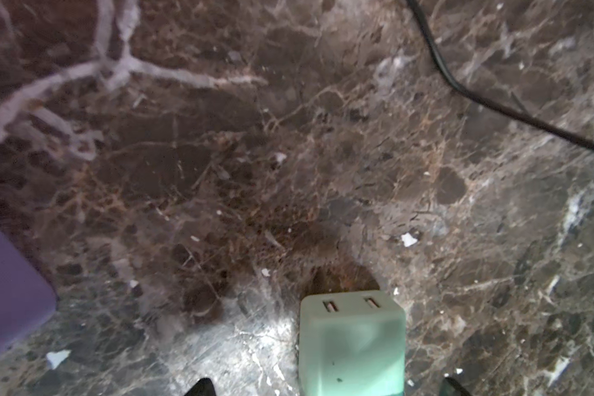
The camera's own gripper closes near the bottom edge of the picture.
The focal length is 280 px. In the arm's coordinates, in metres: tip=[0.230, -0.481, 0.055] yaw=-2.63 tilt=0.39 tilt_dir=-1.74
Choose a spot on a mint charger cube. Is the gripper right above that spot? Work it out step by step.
Mint charger cube: pixel (352, 354)
Where the gripper would land: (317, 371)
Gap right in the image ≈ 0.013 m
Gap up in the image ≈ 0.005 m
Image right, in the arm's axes = (cos(yaw), sin(yaw)) = (cos(-2.63), sin(-2.63)) = (-0.872, -0.490)
Image up, in the arm's axes = (-sin(yaw), cos(yaw)) = (0.490, -0.872)
Move = gap right × image right + gap up × image up = 0.013 × (-0.872, -0.490) + 0.005 × (0.490, -0.872) = (-0.009, -0.011) m
Goal = tip + move = (0.230, -0.481) + (-0.009, -0.011) = (0.221, -0.492) m
Length of the move = √((-0.009)² + (-0.011)²) = 0.014 m
Lined up (within 0.02 m)? 0.014 < 0.02, so yes
